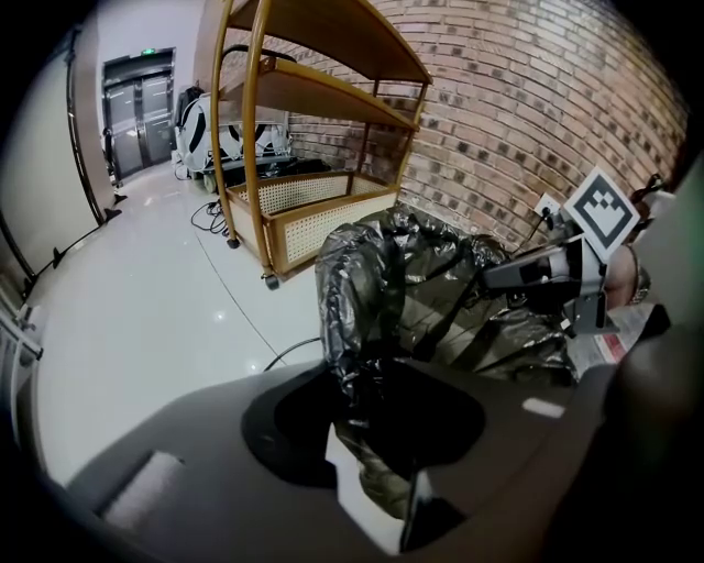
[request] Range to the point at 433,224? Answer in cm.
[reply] 15.1
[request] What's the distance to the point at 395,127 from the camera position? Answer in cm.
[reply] 59.3
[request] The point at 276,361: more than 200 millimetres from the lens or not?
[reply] yes
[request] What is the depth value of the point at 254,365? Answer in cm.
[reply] 27.1
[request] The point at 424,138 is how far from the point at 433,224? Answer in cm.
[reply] 72.0
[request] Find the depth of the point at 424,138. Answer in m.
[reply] 0.559
